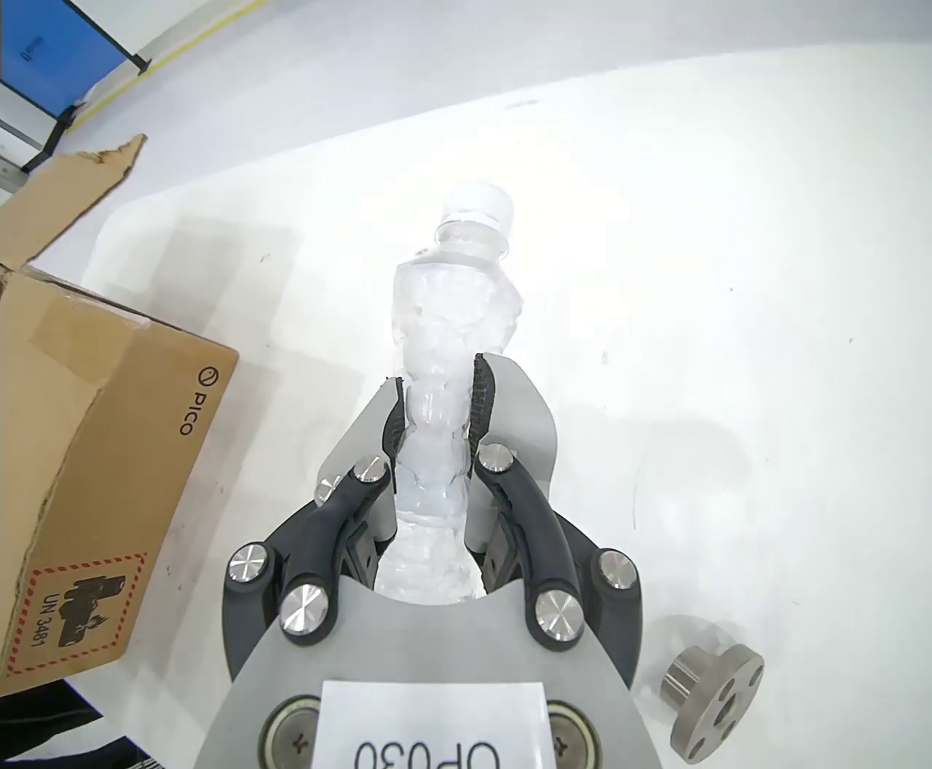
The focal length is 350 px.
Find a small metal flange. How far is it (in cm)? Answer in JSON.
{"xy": [712, 690], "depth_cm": 12.8}
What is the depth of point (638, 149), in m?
0.232
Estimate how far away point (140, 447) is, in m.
0.274
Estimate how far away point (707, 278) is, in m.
0.199
